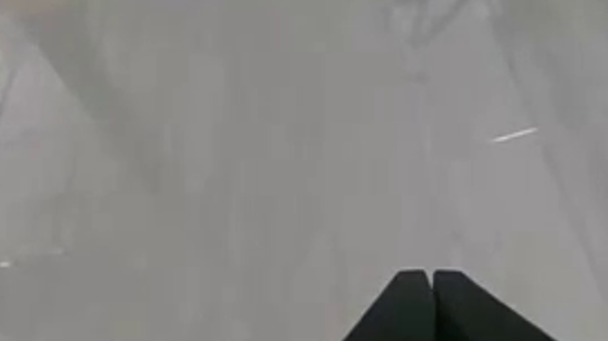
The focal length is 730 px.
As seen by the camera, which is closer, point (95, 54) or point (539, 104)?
point (539, 104)

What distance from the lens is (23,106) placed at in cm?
31.0

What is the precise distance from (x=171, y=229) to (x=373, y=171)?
67mm

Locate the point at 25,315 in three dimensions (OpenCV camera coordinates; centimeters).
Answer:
(-8.5, 4.5, 23.0)

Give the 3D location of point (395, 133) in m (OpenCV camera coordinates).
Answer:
(0.030, -0.012, 0.231)

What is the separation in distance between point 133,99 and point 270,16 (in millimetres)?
64

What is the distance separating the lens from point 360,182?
0.222 metres

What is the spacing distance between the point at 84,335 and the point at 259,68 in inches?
4.52

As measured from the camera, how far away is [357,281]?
199 millimetres

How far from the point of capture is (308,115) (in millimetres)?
250

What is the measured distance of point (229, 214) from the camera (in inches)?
9.09

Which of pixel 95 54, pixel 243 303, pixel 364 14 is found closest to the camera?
pixel 243 303

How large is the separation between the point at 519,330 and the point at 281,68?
20.1cm

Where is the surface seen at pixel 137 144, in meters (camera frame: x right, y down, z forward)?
(-0.059, -0.009, 0.269)

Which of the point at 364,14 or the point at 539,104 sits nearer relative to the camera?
the point at 539,104

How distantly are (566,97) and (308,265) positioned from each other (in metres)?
0.094

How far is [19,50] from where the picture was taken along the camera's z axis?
1.128 feet

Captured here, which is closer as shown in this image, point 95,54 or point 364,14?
point 364,14

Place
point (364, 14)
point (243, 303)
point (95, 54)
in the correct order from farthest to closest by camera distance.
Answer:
point (95, 54) > point (364, 14) > point (243, 303)

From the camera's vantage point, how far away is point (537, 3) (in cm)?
25.0

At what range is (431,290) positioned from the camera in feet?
0.316

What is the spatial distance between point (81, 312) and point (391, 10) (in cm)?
15.3

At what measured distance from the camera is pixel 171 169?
0.254 meters
